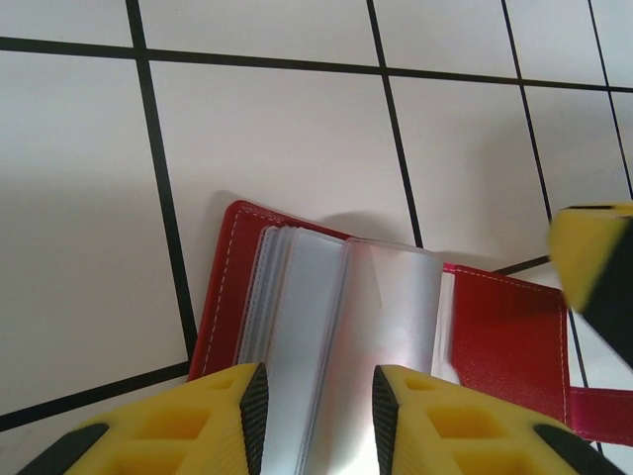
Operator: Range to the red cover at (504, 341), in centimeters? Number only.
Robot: 16.6
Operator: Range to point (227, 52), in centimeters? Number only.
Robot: 13.8
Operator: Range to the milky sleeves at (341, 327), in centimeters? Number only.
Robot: 12.4
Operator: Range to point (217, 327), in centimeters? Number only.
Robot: 12.0
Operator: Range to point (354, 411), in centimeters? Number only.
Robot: 11.9
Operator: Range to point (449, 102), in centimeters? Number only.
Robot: 18.9
